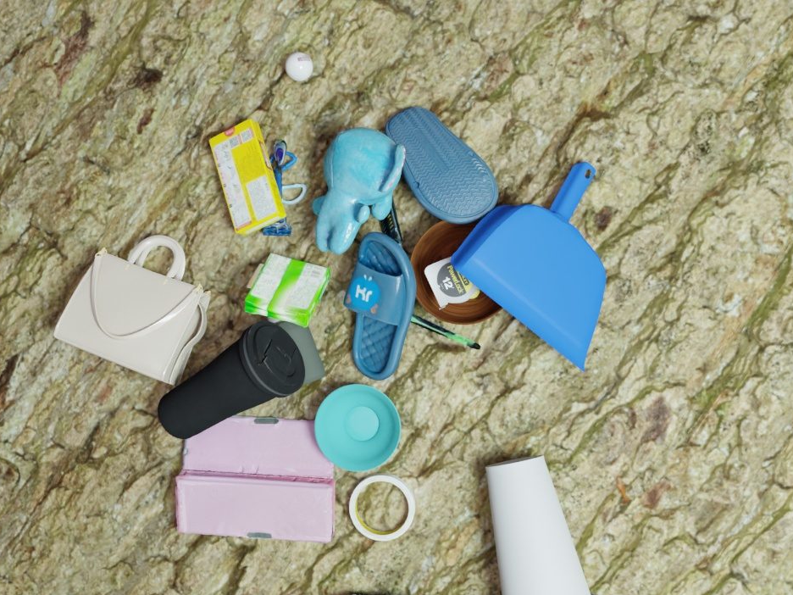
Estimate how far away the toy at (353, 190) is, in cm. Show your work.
Edges: (370, 128), (337, 254)
Real size across the view ≈ 17.9 cm
Size in the image = √((370 - 337)² + (254 - 128)²) = 130 px
Focal length ≈ 780 px
Distance = focal length · real size / size in the image = 780 · 17.9 / 130 = 107.4 cm
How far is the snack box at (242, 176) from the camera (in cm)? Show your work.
Edges: (231, 127), (262, 228)
Real size across the view ≈ 15.2 cm
Size in the image = √((262 - 231)² + (228 - 127)²) = 106 px
Distance = focal length · real size / size in the image = 780 · 15.2 / 106 = 111.8 cm
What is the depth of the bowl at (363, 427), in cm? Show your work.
Edges: (357, 383), (357, 472)
Real size across the view ≈ 12.6 cm
Size in the image = 472 - 383 = 89 px
Distance = focal length · real size / size in the image = 780 · 12.6 / 89 = 110.4 cm
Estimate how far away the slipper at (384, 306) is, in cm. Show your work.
Edges: (397, 242), (360, 372)
Real size across the view ≈ 18.5 cm
Size in the image = √((397 - 360)² + (372 - 242)²) = 135 px
Distance = focal length · real size / size in the image = 780 · 18.5 / 135 = 106.9 cm
